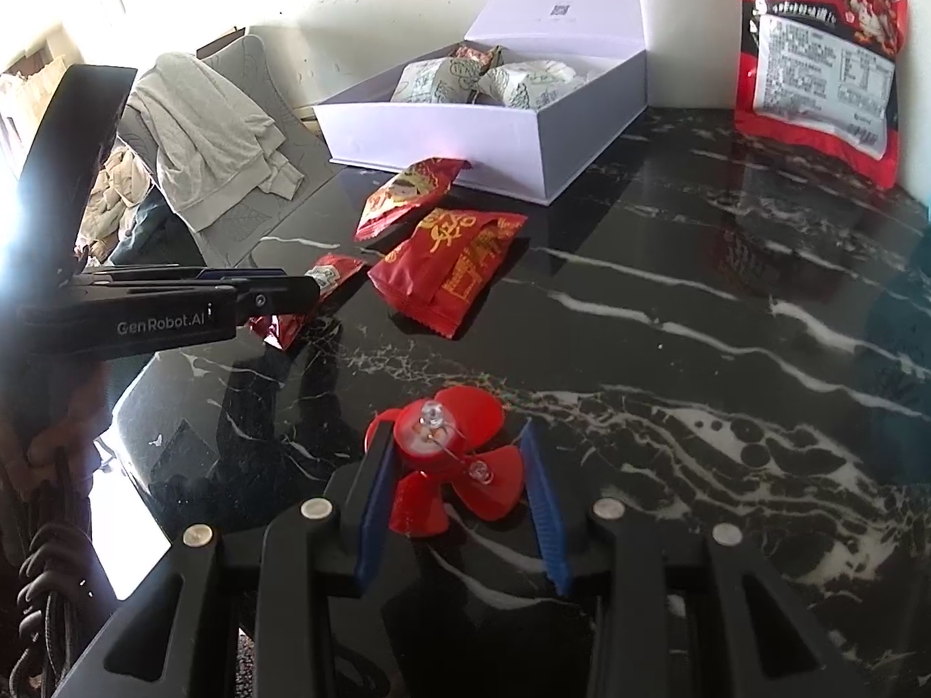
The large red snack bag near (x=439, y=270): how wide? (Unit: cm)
4.1 cm

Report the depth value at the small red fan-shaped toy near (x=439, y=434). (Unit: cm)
Approximately 10.4 cm.

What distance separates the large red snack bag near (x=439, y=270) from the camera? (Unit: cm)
Around 18.0 cm.

